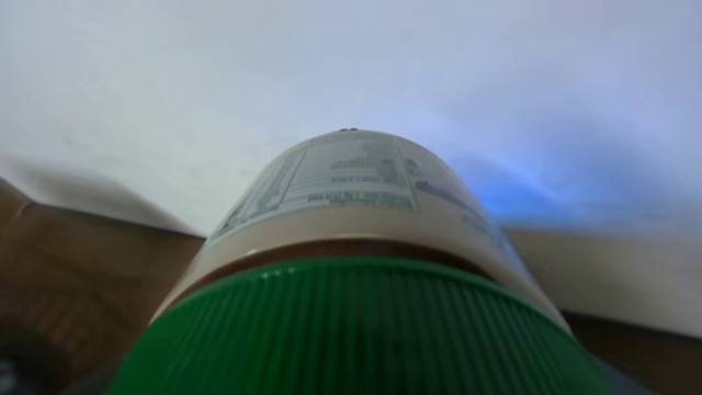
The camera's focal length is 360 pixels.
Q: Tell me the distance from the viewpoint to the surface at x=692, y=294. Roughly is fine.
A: around 24 cm
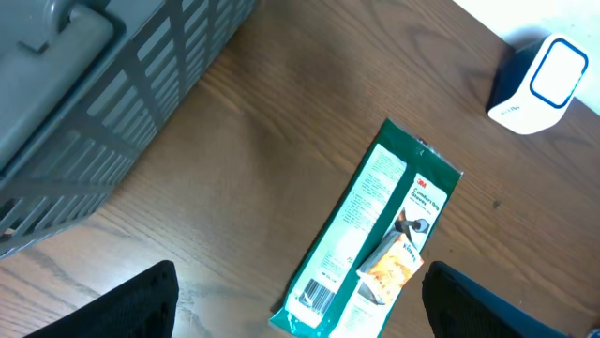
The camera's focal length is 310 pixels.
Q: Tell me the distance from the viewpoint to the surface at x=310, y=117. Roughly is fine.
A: around 40 cm
